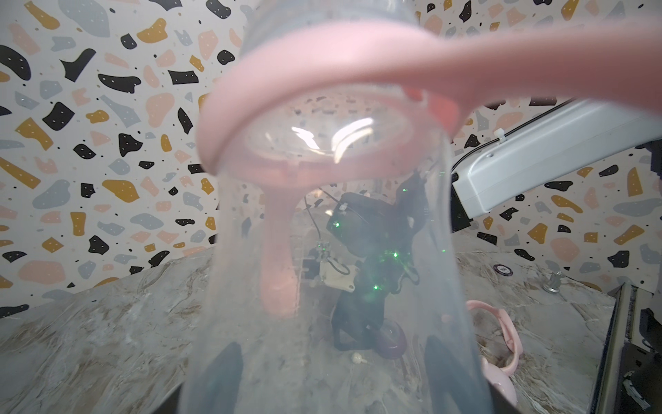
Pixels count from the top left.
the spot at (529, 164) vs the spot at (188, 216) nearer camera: the spot at (529, 164)
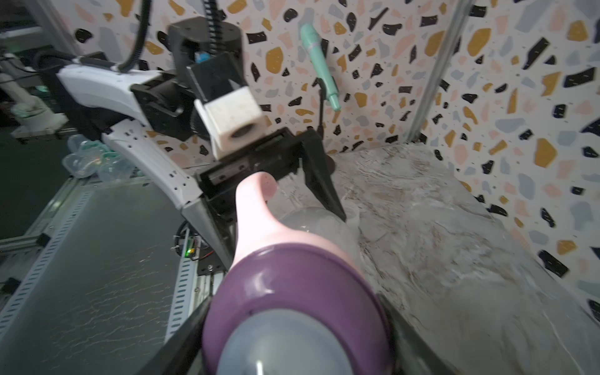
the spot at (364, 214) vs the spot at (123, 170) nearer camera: the spot at (364, 214)
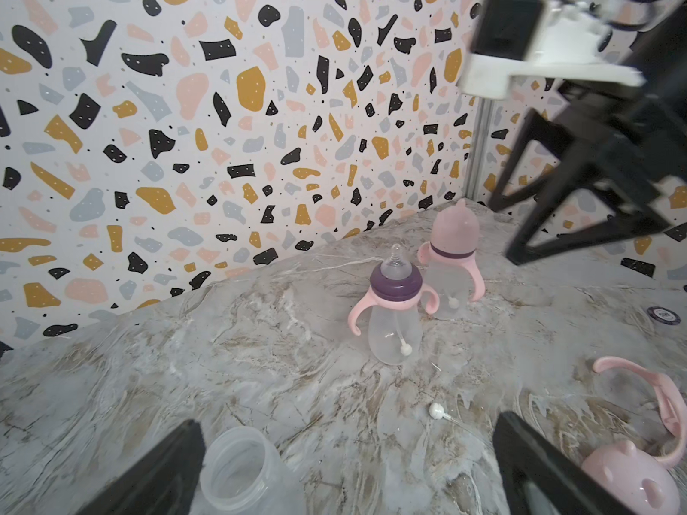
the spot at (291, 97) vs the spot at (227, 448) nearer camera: the spot at (227, 448)
